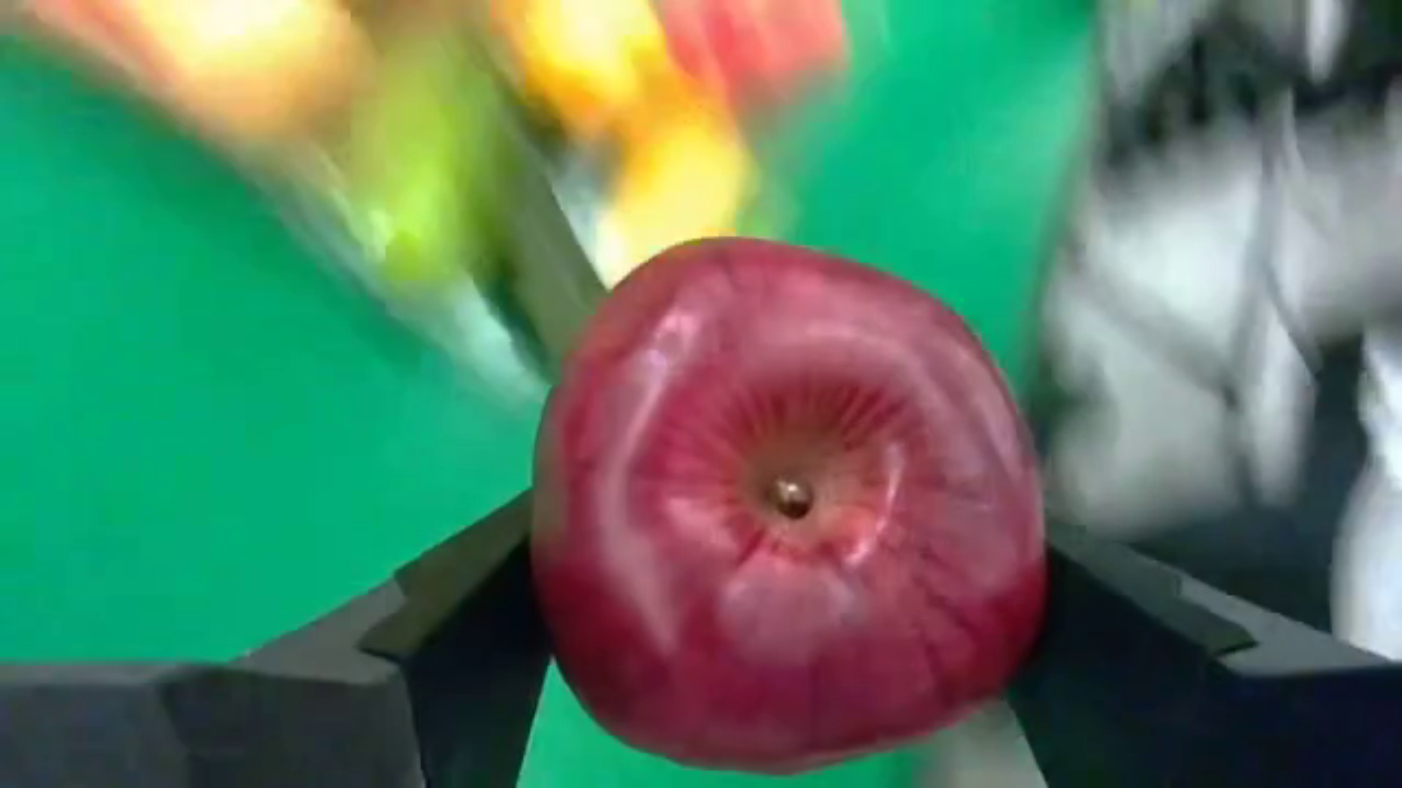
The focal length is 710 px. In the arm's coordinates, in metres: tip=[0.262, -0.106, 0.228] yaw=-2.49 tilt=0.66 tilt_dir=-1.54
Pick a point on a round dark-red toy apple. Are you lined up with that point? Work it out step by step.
Round dark-red toy apple: at (789, 504)
Where the gripper would land if lowered straight down: (771, 523)
Offset right in the image ~ -0.015 m (as if seen from straight overhead; perspective puts the point's pixel right of the landing spot)
Offset up in the image ~ 0.002 m
Image right, in the arm's axes = (cos(yaw), sin(yaw)) = (cos(-2.49), sin(-2.49)) = (-0.795, -0.606)
Image up, in the arm's axes = (-sin(yaw), cos(yaw)) = (0.606, -0.795)
Move = offset right * image right + offset up * image up = -0.015 * (-0.795, -0.606) + 0.002 * (0.606, -0.795) = (0.013, 0.007) m
Goal = tip + move = (0.262, -0.106) + (0.013, 0.007) = (0.275, -0.099) m
Distance to move = sqrt(0.013**2 + 0.007**2) = 0.015 m
Lined up (within 0.02 m)? 0.015 < 0.02, so yes
